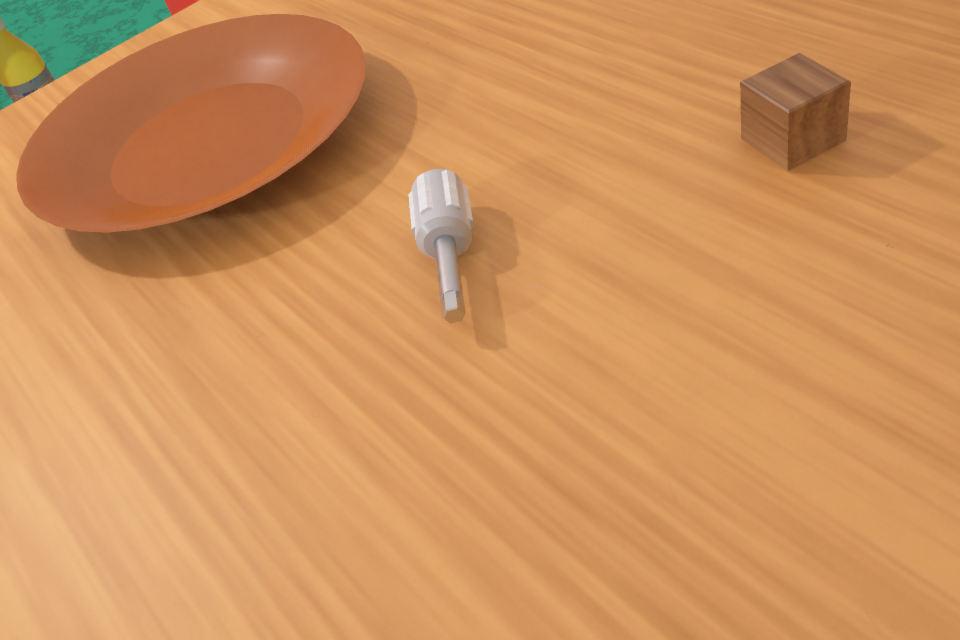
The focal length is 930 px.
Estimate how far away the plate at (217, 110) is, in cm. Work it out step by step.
True size ~ 19.4 cm
Opposite edges: (21, 196), (361, 48)
Size in the image = sqrt((361 - 21)**2 + (196 - 48)**2) = 371 px
Distance = focal length * true size / size in the image = 930 * 19.4 / 371 = 48.6 cm
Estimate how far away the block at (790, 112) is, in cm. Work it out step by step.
True size ~ 5.1 cm
Opposite edges: (741, 137), (850, 83)
Size in the image = sqrt((850 - 741)**2 + (137 - 83)**2) = 122 px
Distance = focal length * true size / size in the image = 930 * 5.1 / 122 = 38.9 cm
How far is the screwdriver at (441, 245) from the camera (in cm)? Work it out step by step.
True size ~ 2.2 cm
Opposite edges: (419, 249), (470, 242)
Size in the image = sqrt((470 - 419)**2 + (249 - 242)**2) = 51 px
Distance = focal length * true size / size in the image = 930 * 2.2 / 51 = 40.1 cm
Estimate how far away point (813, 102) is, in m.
0.381
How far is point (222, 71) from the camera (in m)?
0.559
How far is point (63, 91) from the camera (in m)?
0.606
